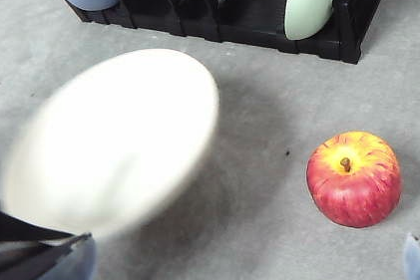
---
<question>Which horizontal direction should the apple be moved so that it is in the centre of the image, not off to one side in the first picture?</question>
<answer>left</answer>
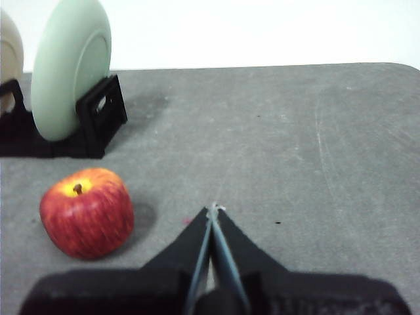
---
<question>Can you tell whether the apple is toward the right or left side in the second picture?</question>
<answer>left</answer>
